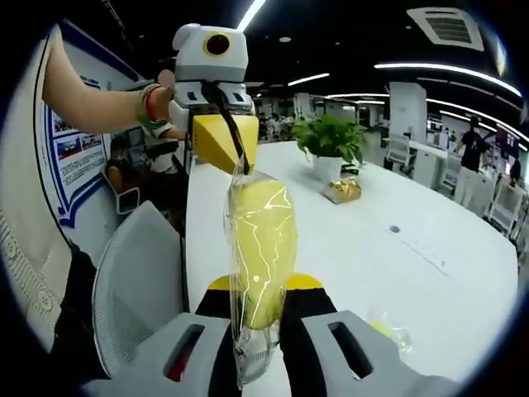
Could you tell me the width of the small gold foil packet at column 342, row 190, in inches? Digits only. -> 3.5
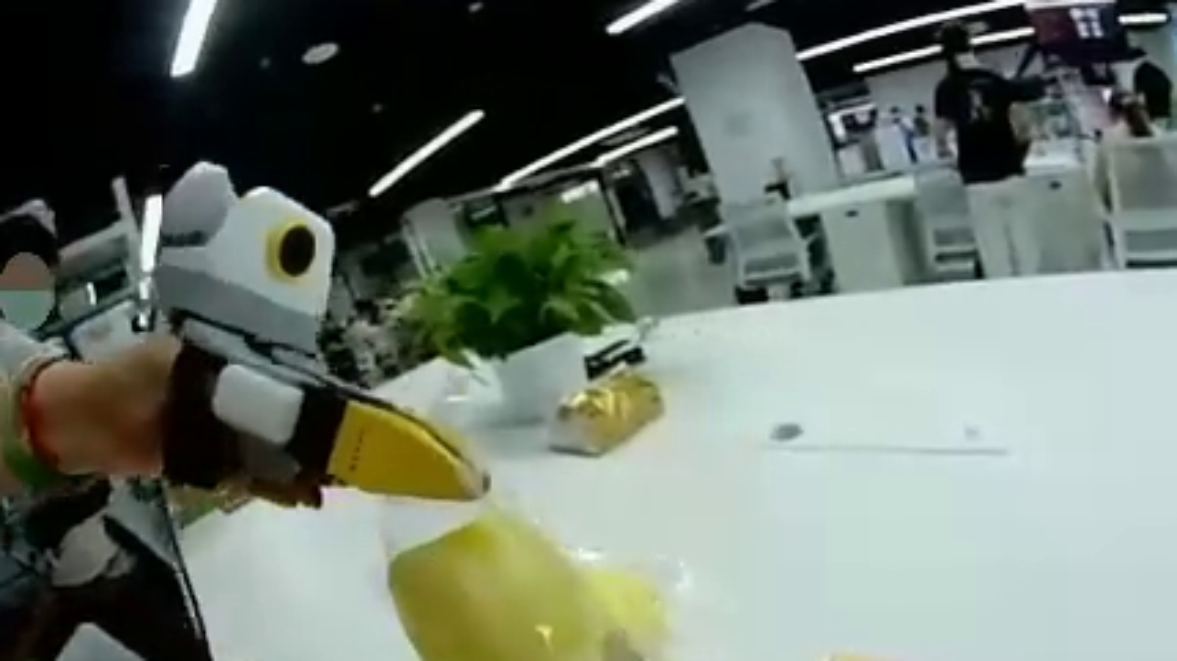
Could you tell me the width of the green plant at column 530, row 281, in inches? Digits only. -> 7.5
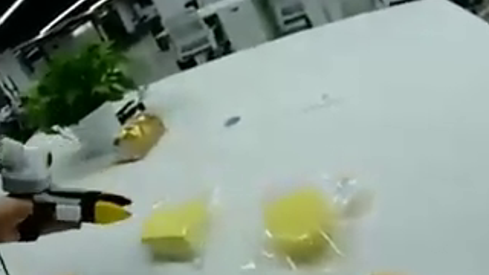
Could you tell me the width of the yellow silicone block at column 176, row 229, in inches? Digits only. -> 3.8
